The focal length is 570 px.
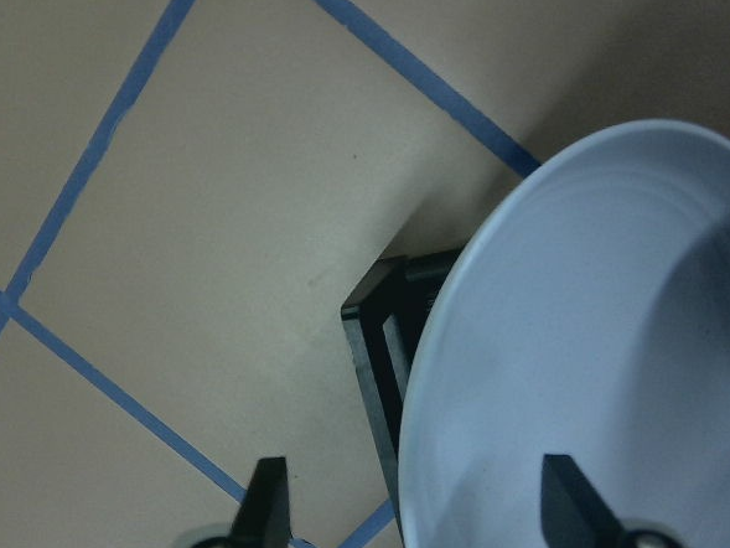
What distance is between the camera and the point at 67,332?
0.321m

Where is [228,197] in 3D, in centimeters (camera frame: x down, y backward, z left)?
(-3.7, -28.3, 6.7)

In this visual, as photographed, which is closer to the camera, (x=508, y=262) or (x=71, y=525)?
(x=508, y=262)

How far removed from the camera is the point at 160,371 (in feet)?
1.036

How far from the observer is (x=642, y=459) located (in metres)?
0.222

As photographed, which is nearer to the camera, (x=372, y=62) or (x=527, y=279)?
(x=527, y=279)

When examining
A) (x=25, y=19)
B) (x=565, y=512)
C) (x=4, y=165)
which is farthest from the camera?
(x=4, y=165)

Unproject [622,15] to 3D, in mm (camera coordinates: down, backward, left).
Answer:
(-104, -231, -104)

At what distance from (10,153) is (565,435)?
29.8 centimetres

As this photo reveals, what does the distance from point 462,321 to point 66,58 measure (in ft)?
0.782

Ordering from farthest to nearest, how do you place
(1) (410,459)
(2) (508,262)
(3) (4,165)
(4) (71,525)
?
1. (4) (71,525)
2. (3) (4,165)
3. (2) (508,262)
4. (1) (410,459)

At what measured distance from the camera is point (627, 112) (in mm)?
240

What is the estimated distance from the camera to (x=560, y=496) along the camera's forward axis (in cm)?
13.5

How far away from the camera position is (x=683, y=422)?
22.5cm

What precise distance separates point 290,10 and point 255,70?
1.19 inches

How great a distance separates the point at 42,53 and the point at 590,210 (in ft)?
0.868

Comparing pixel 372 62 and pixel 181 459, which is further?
pixel 181 459

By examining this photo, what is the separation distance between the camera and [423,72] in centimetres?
25.1

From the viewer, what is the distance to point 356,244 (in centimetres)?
27.7

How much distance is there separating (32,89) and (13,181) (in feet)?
0.163

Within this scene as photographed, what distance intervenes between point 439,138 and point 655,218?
0.323ft

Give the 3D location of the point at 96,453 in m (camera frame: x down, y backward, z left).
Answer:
(0.105, -0.338, 0.158)

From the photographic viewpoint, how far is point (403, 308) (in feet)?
0.792
